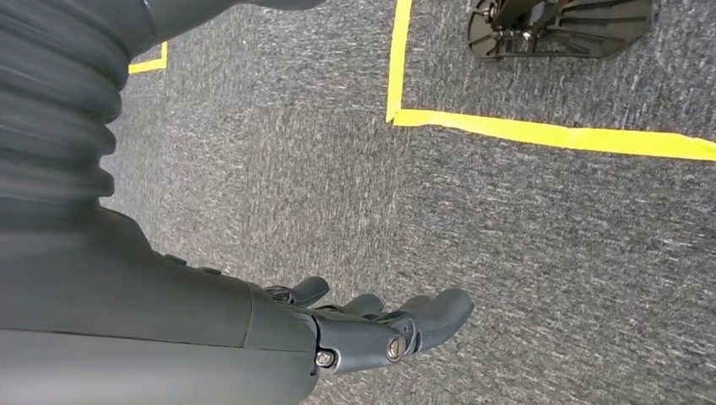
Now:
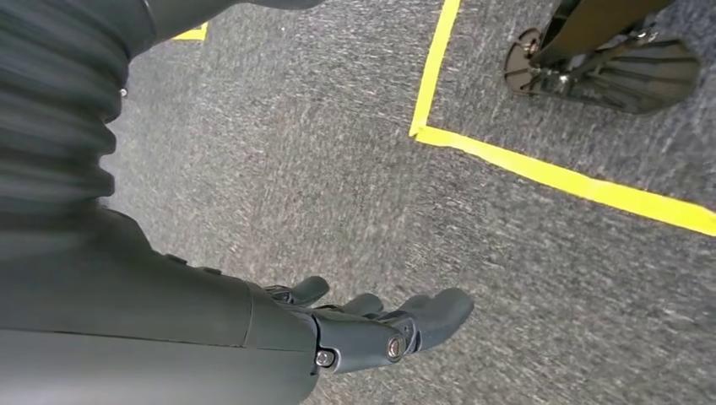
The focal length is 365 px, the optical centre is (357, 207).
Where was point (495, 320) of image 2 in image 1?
[501, 285]
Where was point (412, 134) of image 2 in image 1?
[389, 120]
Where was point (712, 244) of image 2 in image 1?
[694, 167]
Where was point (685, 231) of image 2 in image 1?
[667, 160]
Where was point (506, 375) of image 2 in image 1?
[522, 338]
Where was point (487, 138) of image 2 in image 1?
[463, 109]
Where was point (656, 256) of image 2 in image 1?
[645, 190]
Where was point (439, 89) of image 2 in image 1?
[408, 71]
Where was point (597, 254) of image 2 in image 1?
[588, 199]
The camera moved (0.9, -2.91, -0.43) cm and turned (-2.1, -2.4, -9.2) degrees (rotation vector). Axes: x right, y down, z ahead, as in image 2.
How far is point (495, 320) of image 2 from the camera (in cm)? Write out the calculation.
In image 1: (501, 285)
Lens distortion: small
Without the rotation = (501, 285) rotated by (2.1, 2.4, 9.2) degrees = (504, 296)
Shift in y = 296 - 320 = -24 px
Pixels from centre = 296 - 207 = 89 px
Depth = (focal length * move down - pixels from centre * move ahead) / shift = (365 * (-2.91) - 89 * (-0.43)) / (-24) = (-1062.15 - (-38.27)) / (-24) = -1023.88 / (-24) = 42.7 cm
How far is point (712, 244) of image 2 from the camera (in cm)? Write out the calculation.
In image 1: (694, 167)
Lens distortion: small
Without the rotation = (694, 167) rotated by (2.1, 2.4, 9.2) degrees = (727, 210)
Shift in y = 210 - 244 = -34 px
Pixels from centre = 210 - 207 = 3 px
Depth = (focal length * move down - pixels from centre * move ahead) / shift = (365 * (-2.91) - 3 * (-0.43)) / (-34) = (-1062.15 - (-1.29)) / (-34) = -1060.86 / (-34) = 31.2 cm
